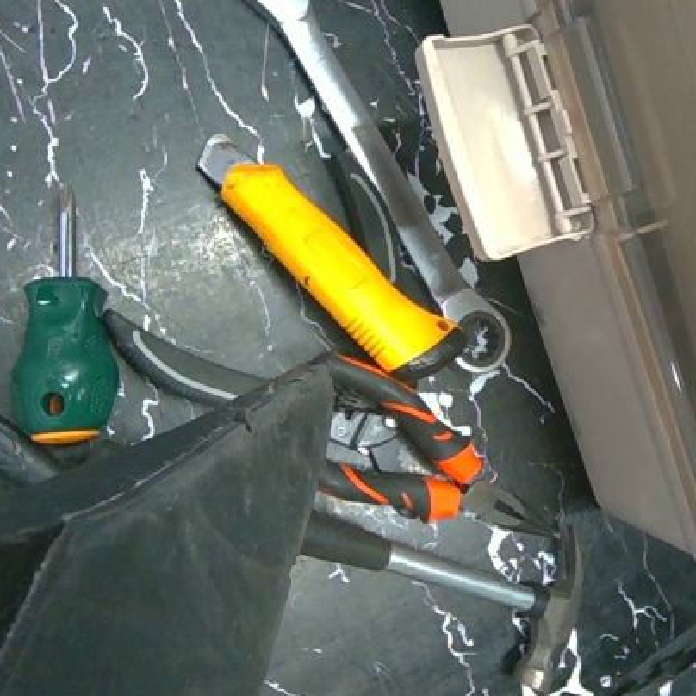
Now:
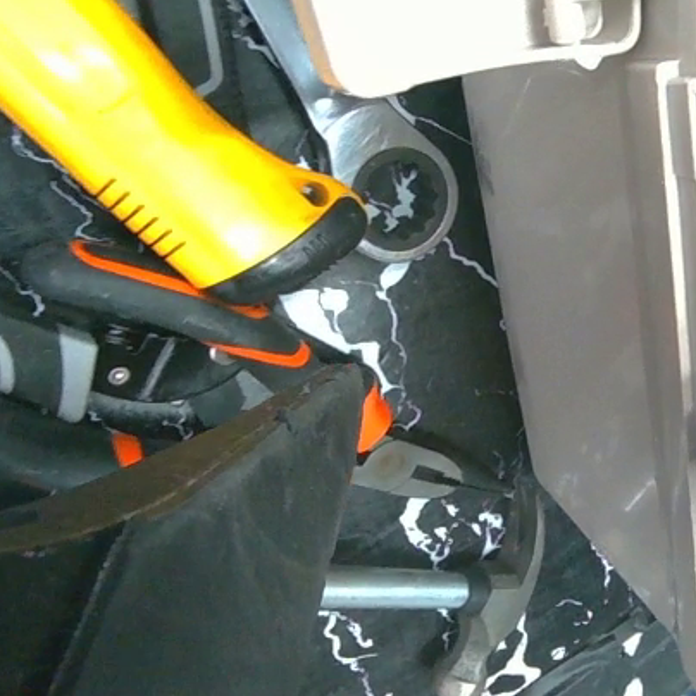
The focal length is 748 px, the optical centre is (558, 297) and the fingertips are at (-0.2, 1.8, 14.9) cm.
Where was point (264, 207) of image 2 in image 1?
[420, 330]
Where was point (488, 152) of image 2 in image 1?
[538, 302]
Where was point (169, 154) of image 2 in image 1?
[379, 306]
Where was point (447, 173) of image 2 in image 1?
[504, 324]
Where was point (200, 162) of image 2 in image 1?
[392, 310]
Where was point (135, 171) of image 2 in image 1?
[364, 314]
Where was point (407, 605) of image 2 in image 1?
[494, 601]
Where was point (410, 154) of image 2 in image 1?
[484, 315]
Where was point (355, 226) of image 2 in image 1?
[461, 342]
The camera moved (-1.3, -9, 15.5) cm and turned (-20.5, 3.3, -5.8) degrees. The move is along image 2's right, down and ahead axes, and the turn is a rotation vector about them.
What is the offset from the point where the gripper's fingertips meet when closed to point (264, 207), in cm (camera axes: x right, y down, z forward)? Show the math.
In image 1: (420, 330)
Lens distortion: small
Corrected for the turn = (420, 330) rotated by (20.5, -3.3, 5.8) degrees = (377, 35)
Disparity in y = 35 − 207 = -172 px
Pixels from centre = 35 − 297 = -262 px
Depth = (focal length × move down − pixels from centre × move ahead) ÷ disparity = (748 × (-9) − (-262) × 15.5) ÷ (-172) = (-6732 − (-4061)) ÷ (-172) = -2671 ÷ (-172) = 15.5 cm
Right of the camera = (x − centre x) × depth ÷ focal length = (264 − 558) × 15.5 ÷ 748 = -6.1 cm
Down from the camera = (y − centre y) × depth ÷ focal length = (207 − 297) × 15.5 ÷ 748 = -1.9 cm
Offset = (right, down, depth) − fingertips = (-6.1, -1.9, 15.5) − (-0.2, 1.8, 14.9) = (-5.9, -3.7, 0.6) cm
Between the fingers? no
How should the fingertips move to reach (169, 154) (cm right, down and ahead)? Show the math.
In image 1: (379, 306)
Lens distortion: small
Corrected for the turn = (379, 306) rotated by (20.5, -3.3, 5.8) degrees = (333, 3)
Disparity in x = 333 − 169 = 164 px
Pixels from centre = 333 − 558 = -225 px
Depth = (focal length × move right − pixels from centre × move ahead) ÷ disparity = (748 × (-1.3) − (-225) × 15.5) ÷ 164 = (-972.4 − (-3487.5)) ÷ 164 = 2515.1 ÷ 164 = 15.3 cm
Right of the camera = (x − centre x) × depth ÷ focal length = (169 − 558) × 15.3 ÷ 748 = -8.0 cm
Down from the camera = (y − centre y) × depth ÷ focal length = (154 − 297) × 15.3 ÷ 748 = -2.9 cm
Offset = (right, down, depth) − fingertips = (-8.0, -2.9, 15.3) − (-0.2, 1.8, 14.9) = (-7.8, -4.7, 0.4) cm
Between the fingers? no
